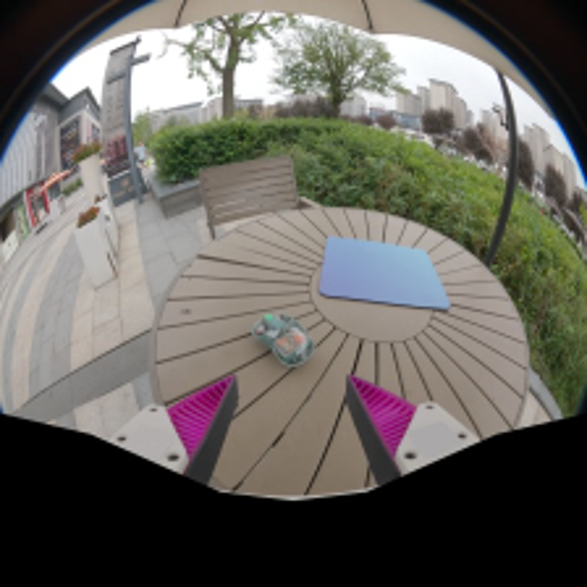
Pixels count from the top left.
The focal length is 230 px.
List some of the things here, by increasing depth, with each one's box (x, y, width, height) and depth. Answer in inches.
- blue laptop: [320, 236, 131, 73]; 17.9 in
- wooden bench: [199, 157, 110, 81]; 40.6 in
- white planter: [97, 199, 24, 58]; 80.6 in

